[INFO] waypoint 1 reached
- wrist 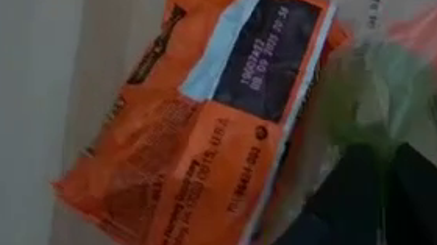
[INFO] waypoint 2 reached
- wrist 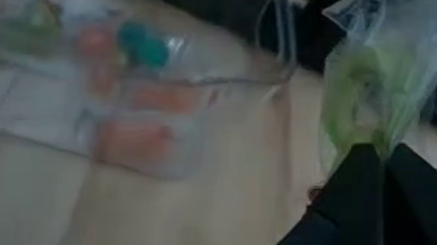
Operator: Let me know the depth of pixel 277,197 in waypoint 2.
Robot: 37.0 cm
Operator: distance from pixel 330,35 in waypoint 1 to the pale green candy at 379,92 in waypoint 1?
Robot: 1.7 cm
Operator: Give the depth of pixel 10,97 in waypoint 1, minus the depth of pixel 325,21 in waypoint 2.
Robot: -32.6 cm
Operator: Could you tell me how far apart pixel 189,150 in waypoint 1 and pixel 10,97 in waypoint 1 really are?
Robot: 6.1 cm
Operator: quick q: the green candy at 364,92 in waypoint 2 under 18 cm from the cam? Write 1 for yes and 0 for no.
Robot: 1
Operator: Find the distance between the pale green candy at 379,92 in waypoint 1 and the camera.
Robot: 10.5 cm
